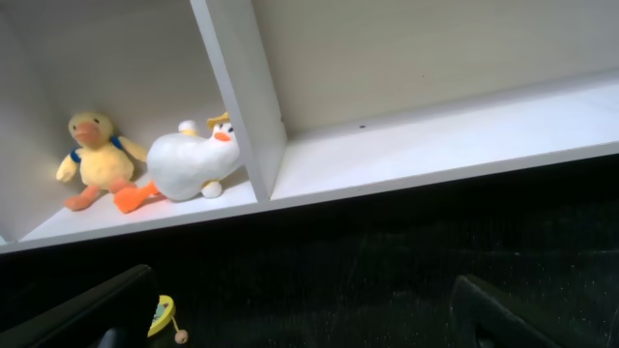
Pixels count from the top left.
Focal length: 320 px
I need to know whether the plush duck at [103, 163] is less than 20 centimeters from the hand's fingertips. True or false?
false
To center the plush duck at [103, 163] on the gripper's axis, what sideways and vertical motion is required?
27.8 centimeters to the left, then 11.0 centimeters down
